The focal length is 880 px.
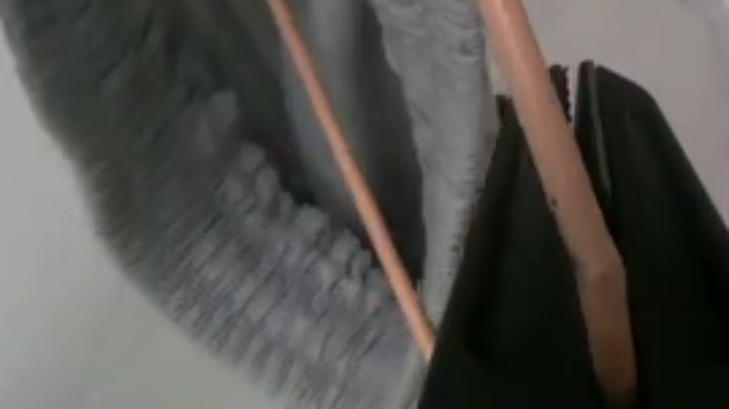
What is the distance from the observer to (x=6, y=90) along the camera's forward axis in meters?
1.378

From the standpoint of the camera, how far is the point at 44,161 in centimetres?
130.7

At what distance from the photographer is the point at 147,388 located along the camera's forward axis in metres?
1.124

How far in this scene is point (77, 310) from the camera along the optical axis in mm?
1183

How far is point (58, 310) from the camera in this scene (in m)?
1.186

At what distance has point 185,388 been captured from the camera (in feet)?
3.674
